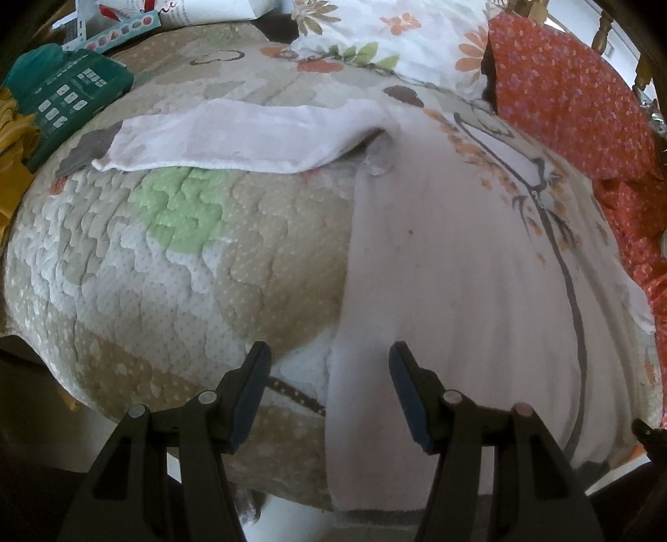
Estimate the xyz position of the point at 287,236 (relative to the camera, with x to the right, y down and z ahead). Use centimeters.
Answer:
(-2.7, -2.6, 15.4)

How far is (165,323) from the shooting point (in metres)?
0.123

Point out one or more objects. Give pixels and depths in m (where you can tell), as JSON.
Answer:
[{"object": "floral pillow", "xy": [396, 33]}, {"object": "green box", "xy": [62, 99]}, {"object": "white baby garment", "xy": [458, 271], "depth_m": 0.161}, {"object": "quilted bed cover", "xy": [208, 259], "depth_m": 0.139}]

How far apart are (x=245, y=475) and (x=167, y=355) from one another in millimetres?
81

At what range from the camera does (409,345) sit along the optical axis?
0.445 ft

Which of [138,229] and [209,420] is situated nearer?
[209,420]

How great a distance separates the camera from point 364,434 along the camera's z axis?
122 millimetres

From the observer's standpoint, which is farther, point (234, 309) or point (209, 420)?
point (234, 309)

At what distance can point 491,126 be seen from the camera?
35.1 cm

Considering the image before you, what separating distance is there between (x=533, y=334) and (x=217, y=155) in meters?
0.288

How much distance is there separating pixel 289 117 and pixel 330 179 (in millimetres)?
120

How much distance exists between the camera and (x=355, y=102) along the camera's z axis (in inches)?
9.81

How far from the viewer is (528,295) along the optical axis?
16.1 cm

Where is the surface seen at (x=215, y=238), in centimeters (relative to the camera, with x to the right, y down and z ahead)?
(-7.0, -2.5, 14.5)

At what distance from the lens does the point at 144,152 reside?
16.7cm

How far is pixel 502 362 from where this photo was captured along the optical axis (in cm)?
13.6

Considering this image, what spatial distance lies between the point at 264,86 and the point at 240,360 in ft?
1.115

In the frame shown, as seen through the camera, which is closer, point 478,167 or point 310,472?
point 310,472
